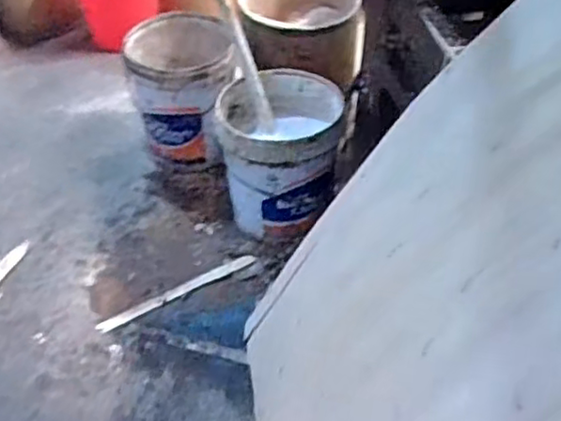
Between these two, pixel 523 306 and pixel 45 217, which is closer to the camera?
pixel 523 306

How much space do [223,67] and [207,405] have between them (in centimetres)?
79.6

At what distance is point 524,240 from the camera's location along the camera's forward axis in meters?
0.866

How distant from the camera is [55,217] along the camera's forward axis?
1.701 meters

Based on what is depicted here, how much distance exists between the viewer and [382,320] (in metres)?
1.054

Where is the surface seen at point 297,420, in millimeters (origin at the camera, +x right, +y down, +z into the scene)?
(31, 380, 1199)

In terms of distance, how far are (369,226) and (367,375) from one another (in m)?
0.245

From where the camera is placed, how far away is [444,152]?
1.020 m

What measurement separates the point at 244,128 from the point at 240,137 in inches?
5.94

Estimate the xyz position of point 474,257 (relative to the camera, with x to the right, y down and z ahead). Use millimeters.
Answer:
(269, 66, 922)

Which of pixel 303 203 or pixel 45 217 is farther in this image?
pixel 45 217

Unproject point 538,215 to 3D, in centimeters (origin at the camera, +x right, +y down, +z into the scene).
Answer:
(33.5, 0.7, 86.1)

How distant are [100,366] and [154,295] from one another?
0.208 meters

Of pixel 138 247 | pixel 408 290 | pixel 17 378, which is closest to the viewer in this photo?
pixel 408 290

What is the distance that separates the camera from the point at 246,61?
59.89 inches

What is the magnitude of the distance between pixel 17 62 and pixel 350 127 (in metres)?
1.189

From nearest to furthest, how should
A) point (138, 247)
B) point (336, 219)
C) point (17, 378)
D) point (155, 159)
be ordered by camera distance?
point (336, 219), point (17, 378), point (138, 247), point (155, 159)

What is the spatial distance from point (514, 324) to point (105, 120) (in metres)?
1.425

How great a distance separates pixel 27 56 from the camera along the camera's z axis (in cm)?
213.7

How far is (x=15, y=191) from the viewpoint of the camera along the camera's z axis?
69.81 inches

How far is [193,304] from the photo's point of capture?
1.537 m

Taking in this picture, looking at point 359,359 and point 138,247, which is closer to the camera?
point 359,359

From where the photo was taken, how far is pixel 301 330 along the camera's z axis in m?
1.257
